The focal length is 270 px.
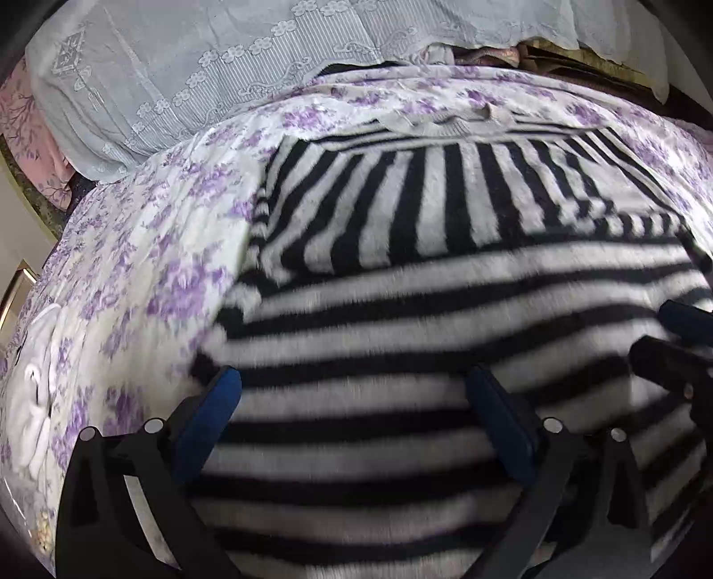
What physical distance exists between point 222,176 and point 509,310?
30.1cm

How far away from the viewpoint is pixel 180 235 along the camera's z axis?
0.206 meters

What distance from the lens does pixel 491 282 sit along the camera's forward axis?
0.394ft

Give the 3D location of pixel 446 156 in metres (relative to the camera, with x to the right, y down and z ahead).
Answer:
(0.071, -0.104, 0.182)

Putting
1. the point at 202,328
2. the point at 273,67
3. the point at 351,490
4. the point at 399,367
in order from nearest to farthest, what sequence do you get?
the point at 351,490 → the point at 399,367 → the point at 202,328 → the point at 273,67

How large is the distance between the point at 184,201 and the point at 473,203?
285 millimetres

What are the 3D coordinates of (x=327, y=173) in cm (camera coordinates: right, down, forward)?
(-2.1, -9.6, 20.8)

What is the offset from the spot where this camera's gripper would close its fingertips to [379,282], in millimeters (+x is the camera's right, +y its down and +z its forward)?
(13, -40, 5)

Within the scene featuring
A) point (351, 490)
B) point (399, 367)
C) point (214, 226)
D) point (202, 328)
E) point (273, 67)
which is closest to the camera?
point (351, 490)

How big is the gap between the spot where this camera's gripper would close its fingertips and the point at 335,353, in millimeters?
15

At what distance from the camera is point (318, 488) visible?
0.279 ft

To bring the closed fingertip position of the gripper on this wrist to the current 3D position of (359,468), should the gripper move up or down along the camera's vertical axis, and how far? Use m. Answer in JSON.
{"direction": "down", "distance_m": 0.032}

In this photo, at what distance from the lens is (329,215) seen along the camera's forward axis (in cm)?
16.7

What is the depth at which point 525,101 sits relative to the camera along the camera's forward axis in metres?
0.240

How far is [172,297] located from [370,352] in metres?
0.136

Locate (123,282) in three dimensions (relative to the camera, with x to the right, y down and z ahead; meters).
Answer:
(-0.223, -0.009, 0.197)

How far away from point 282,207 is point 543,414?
0.196m

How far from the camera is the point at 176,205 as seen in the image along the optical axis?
255 mm

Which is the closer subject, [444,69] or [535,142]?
[535,142]

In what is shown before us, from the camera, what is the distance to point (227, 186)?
242 mm

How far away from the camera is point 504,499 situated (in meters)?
0.068

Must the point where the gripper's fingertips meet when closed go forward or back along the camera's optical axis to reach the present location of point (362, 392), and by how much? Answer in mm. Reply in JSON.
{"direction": "back", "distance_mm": 24}

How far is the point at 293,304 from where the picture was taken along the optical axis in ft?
0.466

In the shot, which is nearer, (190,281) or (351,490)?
(351,490)

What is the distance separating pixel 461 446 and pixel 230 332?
0.122 metres

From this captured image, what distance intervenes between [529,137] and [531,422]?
0.269m

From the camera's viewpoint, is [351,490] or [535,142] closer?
[351,490]
